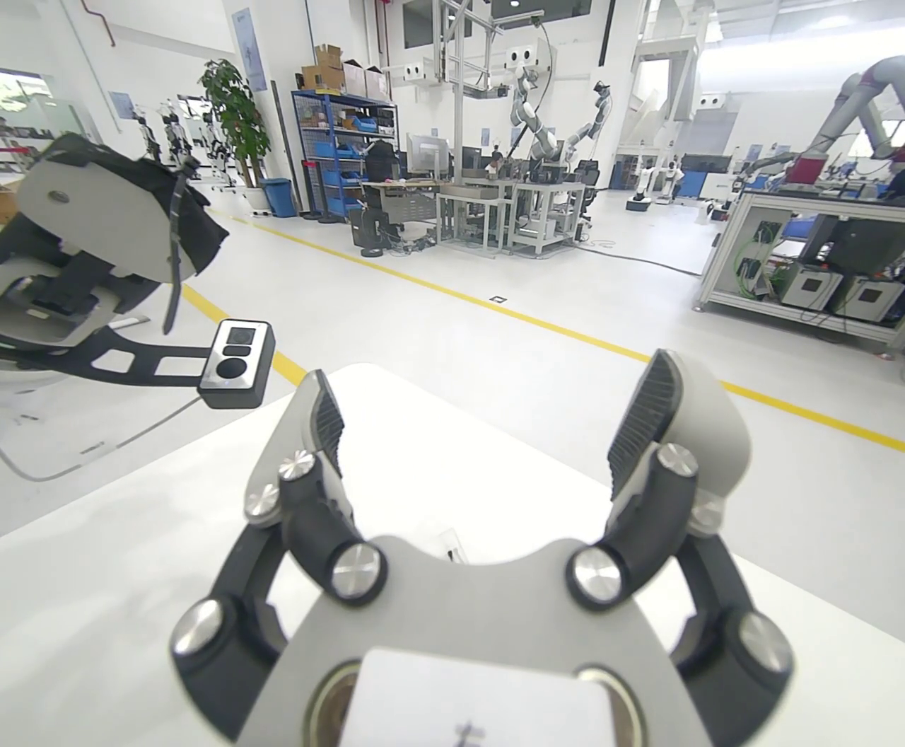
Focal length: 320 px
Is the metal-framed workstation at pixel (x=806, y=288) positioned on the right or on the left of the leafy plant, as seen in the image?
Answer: right
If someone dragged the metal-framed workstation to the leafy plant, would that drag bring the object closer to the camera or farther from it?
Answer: farther
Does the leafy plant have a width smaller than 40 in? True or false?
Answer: true
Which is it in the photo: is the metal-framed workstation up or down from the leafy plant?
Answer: down
